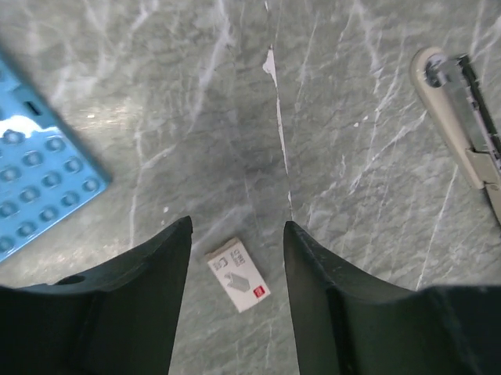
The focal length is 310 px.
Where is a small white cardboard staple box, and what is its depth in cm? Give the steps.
Location: (232, 265)
Endpoints: (220, 247), (256, 303)
Size in the image = sqrt((256 - 220)^2 + (303 - 247)^2) = 67 px
Actual size ≈ 5.5 cm
Distance from the camera = focal length * actual size / size in the image = 310 * 5.5 / 67 = 25.4 cm
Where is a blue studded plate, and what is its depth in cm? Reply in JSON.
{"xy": [49, 176], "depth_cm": 19.0}
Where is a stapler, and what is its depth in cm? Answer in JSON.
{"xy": [446, 82], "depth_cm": 26.1}
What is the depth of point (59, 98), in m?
0.20
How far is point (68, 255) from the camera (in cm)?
22.0
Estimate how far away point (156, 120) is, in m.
0.22
